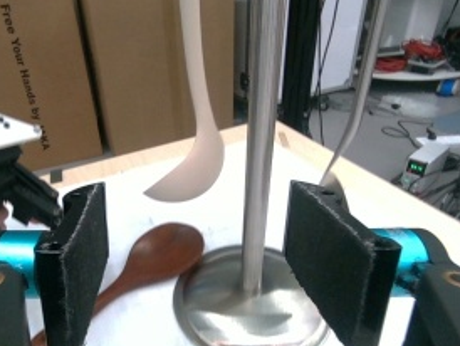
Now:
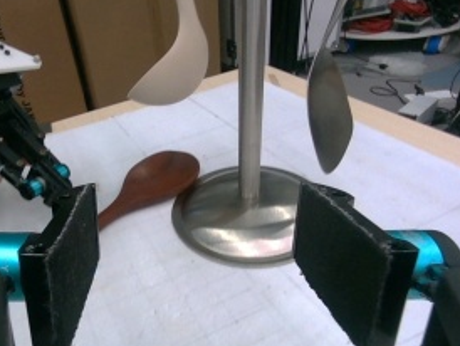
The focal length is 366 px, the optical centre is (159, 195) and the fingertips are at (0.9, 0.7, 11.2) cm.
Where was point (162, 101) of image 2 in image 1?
[176, 200]
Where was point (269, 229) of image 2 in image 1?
[270, 321]
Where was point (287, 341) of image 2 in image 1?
out of view
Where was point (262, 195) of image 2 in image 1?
[264, 282]
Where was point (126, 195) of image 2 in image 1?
[130, 272]
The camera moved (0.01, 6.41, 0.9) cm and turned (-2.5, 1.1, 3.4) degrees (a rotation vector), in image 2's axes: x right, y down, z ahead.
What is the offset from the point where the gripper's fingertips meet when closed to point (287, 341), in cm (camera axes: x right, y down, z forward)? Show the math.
Same point in image 1: out of view, so can't triangulate
Depth: about 23.8 cm
Right of the camera = (x - centre x) * depth / focal length = (287 - 159) * 23.8 / 366 = 8.3 cm
Down from the camera = (y - centre y) * depth / focal length = (341 - 195) * 23.8 / 366 = 9.5 cm
Offset = (right, down, depth) - fingertips = (8.3, 9.5, 23.8) - (0.9, 0.7, 11.2) = (7.4, 8.8, 12.6) cm
Between the fingers? no
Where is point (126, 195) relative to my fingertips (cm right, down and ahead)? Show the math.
Same point in image 1: (130, 272)
Lens distortion: small
Without the rotation = (130, 272) rotated by (2.5, -1.1, -3.4) degrees = (127, 257)
Shift in y = 257 - 195 = 62 px
Pixels from centre = 257 - 195 = 62 px
Depth = (focal length * move down - pixels from centre * move ahead) / shift = (366 * 6.41 - 62 * 0.9) / 62 = (2346.06 - 55.8) / 62 = 2290.26 / 62 = 36.9 cm
Right of the camera = (x - centre x) * depth / focal length = (126 - 159) * 36.9 / 366 = -3.3 cm
Down from the camera = (y - centre y) * depth / focal length = (195 - 195) * 36.9 / 366 = 0.0 cm
Offset = (right, down, depth) - fingertips = (-3.3, 0.0, 36.9) - (0.9, 0.7, 11.2) = (-4.2, -0.7, 25.7) cm
Between the fingers? no
